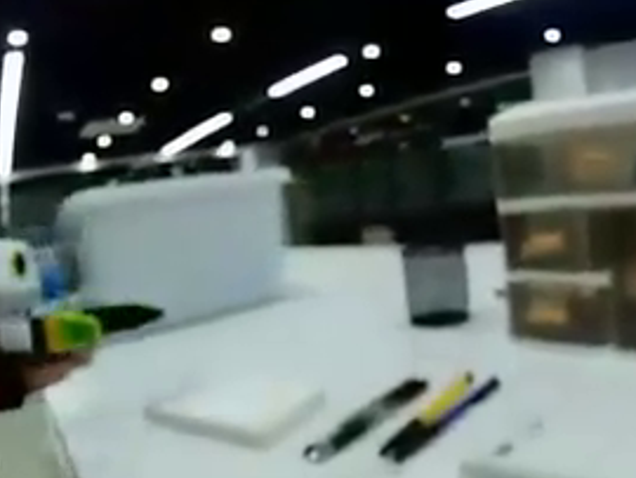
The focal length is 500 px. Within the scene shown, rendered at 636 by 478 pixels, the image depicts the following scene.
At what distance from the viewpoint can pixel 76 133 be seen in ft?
18.974

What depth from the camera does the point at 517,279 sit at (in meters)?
0.452

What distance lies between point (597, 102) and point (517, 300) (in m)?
0.205

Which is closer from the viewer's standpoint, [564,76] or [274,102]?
[564,76]

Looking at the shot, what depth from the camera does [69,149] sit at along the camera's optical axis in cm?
573.5

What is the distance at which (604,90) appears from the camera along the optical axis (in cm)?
473.4

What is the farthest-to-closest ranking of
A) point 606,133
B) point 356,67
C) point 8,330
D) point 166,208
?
point 356,67 → point 166,208 → point 606,133 → point 8,330

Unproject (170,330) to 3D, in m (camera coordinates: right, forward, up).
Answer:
(-0.252, 0.810, -0.150)

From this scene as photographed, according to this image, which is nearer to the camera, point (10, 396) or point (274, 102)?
point (10, 396)

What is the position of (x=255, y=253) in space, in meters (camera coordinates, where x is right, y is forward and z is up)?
(-0.115, 0.912, -0.025)

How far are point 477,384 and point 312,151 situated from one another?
5562mm

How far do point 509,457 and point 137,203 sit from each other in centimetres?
68.2

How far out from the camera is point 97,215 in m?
0.735

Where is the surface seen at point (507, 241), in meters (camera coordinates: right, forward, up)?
(0.181, 0.456, -0.001)

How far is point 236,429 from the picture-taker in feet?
1.129

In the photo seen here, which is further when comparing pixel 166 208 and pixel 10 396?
pixel 166 208

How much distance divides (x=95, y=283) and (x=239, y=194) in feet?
0.961

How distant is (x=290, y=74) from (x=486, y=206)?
2709mm

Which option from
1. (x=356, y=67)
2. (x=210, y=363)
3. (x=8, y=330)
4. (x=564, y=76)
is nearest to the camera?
(x=8, y=330)

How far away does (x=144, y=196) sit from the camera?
2.539 feet

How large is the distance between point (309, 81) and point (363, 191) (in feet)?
4.878

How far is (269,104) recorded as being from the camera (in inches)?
234.47

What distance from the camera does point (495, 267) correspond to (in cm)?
97.0
